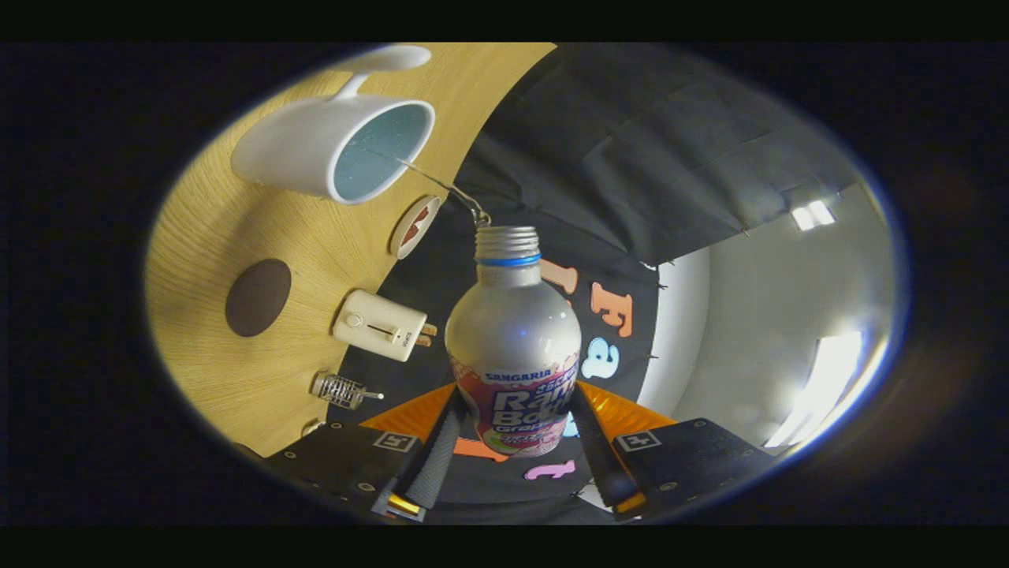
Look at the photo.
I'm curious how wide the bottle is.
5.8 centimetres

Find the distance between the bottle and the camera.
9.6 centimetres

